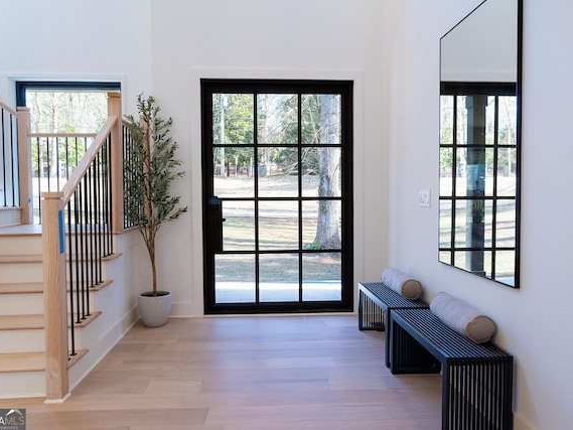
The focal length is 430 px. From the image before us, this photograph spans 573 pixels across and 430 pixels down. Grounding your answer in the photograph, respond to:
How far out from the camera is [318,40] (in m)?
4.18

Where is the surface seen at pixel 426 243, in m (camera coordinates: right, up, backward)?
(1.04, -0.21, -3.18)

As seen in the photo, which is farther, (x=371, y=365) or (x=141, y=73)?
(x=141, y=73)

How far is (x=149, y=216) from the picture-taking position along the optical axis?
3.90 metres

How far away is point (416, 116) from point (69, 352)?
117 inches

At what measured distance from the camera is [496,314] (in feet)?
7.35

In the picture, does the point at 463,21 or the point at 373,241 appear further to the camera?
the point at 373,241

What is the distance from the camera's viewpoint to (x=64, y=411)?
7.73 ft

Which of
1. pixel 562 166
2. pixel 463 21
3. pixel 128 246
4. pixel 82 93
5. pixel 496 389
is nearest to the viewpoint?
pixel 562 166

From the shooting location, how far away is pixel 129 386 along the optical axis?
267 cm

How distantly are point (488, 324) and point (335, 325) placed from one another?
1843 mm

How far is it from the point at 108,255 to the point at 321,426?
213 centimetres

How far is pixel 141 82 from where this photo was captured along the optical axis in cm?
454

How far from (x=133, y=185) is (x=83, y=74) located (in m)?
1.59

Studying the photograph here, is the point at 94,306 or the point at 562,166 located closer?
the point at 562,166

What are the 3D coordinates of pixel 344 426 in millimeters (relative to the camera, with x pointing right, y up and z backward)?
(300, -1087, -2203)

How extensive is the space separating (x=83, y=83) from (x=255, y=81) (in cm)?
195

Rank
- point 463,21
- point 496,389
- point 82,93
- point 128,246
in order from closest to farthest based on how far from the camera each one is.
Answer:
point 496,389, point 463,21, point 128,246, point 82,93

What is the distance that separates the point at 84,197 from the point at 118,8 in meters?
2.53

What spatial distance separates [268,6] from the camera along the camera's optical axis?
412 cm

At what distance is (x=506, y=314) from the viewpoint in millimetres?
2157

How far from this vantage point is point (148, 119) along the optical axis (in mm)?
3959

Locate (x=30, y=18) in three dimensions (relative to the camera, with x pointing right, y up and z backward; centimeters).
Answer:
(-265, 204, -443)
